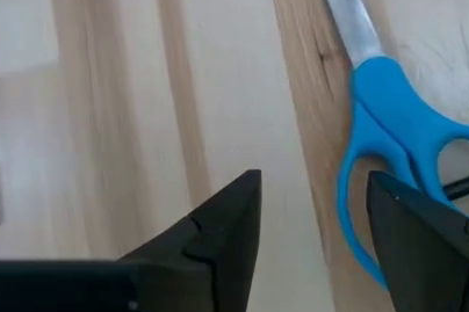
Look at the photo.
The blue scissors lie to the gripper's right.
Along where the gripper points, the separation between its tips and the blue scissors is 0.6 inches.
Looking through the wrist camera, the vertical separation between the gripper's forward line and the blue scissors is 0.4 inches up.
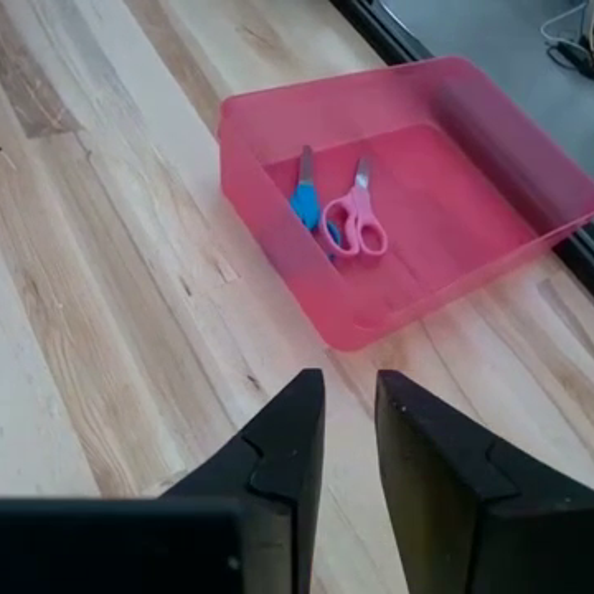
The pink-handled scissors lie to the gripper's right.
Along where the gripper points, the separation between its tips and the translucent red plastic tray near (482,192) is 15.4 inches.
